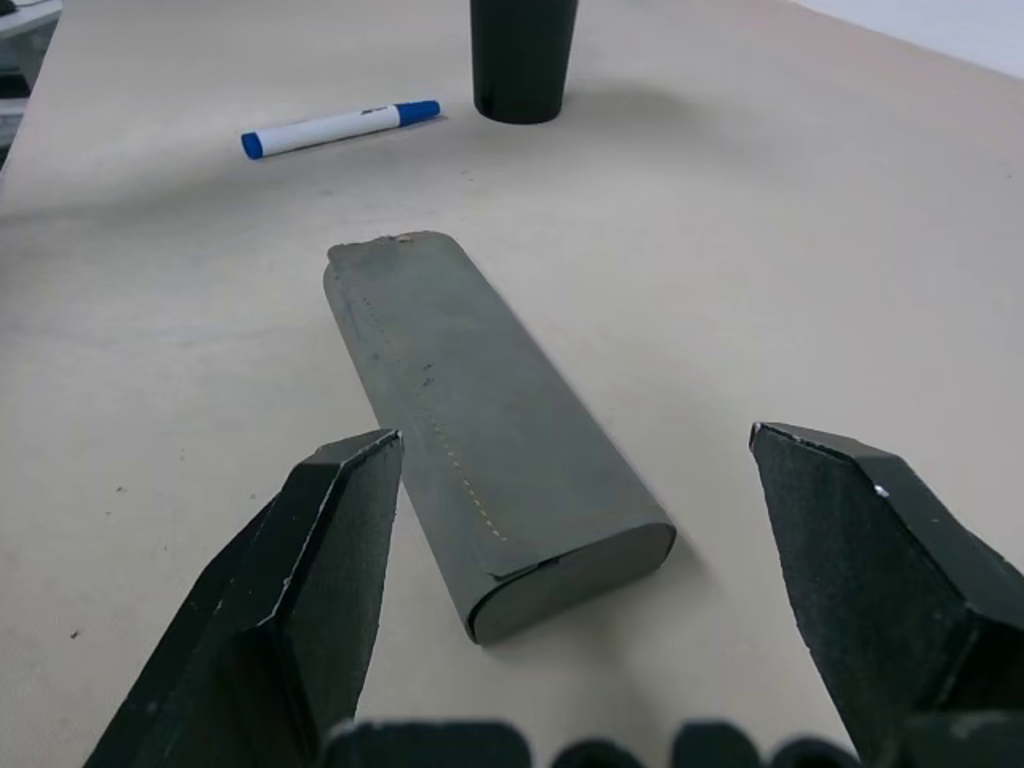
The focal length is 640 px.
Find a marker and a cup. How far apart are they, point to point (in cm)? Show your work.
Marker: at (340, 128), depth ≈ 34.3 cm
Cup: at (522, 56), depth ≈ 34.5 cm
Gap in the image plane ≈ 10.7 cm
Depth gap = 34.5 - 34.3 = 0.2 cm
Straight-line distance = √(gap in the image plane² + depth gap²) = √(10.7² + 0.2²) = 10.7 cm
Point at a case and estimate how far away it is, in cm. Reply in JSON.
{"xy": [479, 424], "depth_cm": 16.5}
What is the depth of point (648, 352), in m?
0.229
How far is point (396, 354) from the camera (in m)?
0.186
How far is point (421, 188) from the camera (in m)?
0.314
